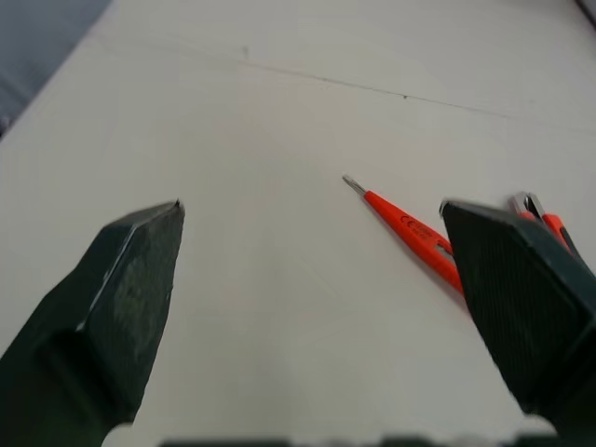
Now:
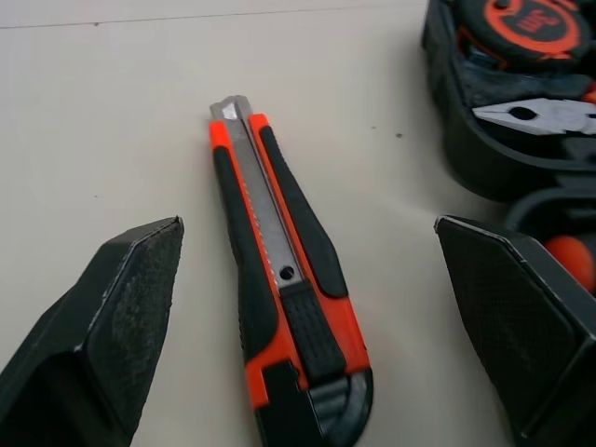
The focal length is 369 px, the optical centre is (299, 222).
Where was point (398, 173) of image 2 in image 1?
out of view
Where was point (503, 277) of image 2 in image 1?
on the gripper
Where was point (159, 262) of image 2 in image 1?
on the gripper
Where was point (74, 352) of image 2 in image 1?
on the gripper
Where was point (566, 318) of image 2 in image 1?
on the gripper
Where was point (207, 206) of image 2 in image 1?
hidden
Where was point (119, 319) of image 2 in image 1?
on the gripper
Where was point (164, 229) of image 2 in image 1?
on the gripper
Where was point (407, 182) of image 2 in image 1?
out of view
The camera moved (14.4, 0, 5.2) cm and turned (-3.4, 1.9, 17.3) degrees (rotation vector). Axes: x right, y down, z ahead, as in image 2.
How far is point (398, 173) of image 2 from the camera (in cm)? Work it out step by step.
Same point in image 1: out of view, so can't triangulate
Estimated depth ≈ 16.0 cm
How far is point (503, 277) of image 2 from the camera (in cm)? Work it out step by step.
Same point in image 1: it moves with the camera, so can't triangulate
Estimated depth ≈ 7.0 cm
